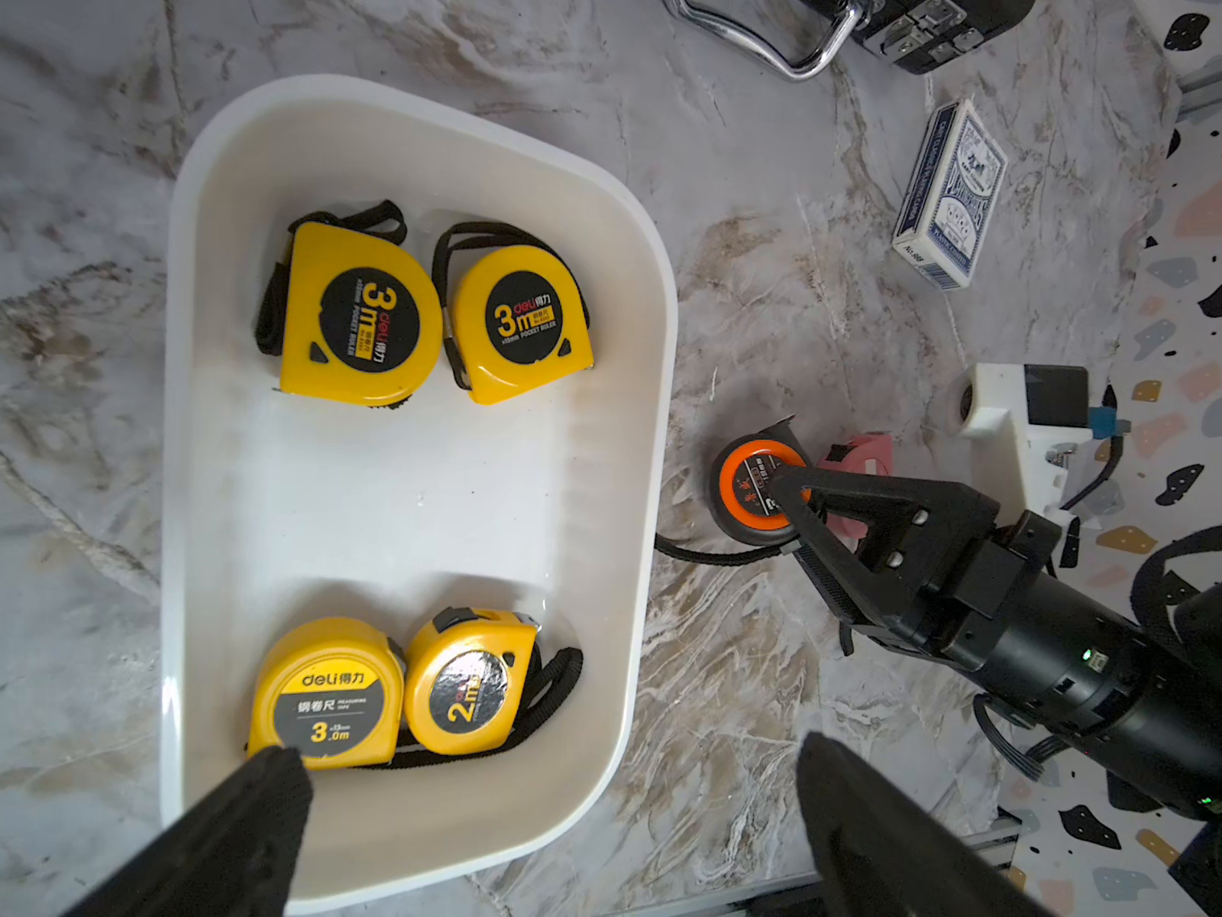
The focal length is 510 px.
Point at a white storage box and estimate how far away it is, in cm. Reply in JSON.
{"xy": [380, 517], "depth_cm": 22.3}
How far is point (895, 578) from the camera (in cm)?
21.9
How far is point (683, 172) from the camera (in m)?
0.27
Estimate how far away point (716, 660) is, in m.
0.32
